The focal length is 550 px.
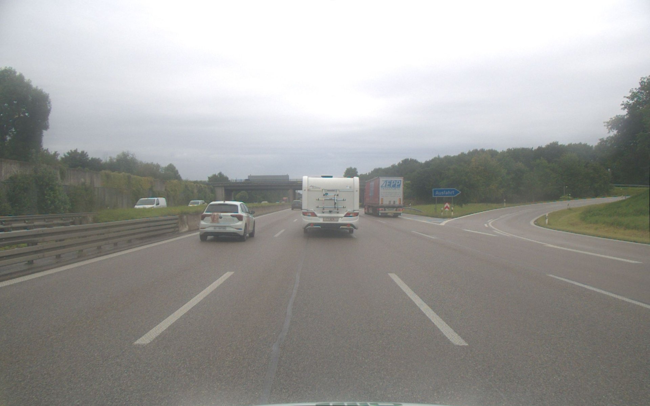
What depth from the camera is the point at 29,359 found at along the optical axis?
514cm

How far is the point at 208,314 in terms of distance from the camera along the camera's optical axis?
7.49 m

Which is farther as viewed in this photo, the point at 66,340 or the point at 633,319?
the point at 633,319

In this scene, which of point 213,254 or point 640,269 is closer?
point 640,269

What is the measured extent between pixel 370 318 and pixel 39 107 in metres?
70.7

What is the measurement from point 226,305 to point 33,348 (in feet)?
9.76

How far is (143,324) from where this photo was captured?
6.77 m

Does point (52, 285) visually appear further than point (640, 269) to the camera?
No

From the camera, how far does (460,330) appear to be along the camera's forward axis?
21.8ft

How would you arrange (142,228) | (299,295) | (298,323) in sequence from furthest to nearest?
(142,228) > (299,295) > (298,323)

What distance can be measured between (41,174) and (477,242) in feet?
193

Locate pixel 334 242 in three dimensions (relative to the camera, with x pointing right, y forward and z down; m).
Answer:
(0.17, 20.72, 1.54)

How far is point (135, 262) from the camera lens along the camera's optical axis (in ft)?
44.0

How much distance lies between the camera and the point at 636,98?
207 feet

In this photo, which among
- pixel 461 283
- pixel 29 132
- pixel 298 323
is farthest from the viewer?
pixel 29 132

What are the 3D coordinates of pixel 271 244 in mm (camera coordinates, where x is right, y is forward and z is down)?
(-2064, 19203, 1509)

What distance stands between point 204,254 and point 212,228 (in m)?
3.06

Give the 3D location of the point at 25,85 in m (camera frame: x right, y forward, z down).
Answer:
(-36.46, 65.45, -13.06)

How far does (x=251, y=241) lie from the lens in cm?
2097

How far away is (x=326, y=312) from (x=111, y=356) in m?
3.09

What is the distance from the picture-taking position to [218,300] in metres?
8.48

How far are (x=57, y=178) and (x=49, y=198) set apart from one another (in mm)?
5198

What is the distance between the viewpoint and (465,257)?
15469 mm
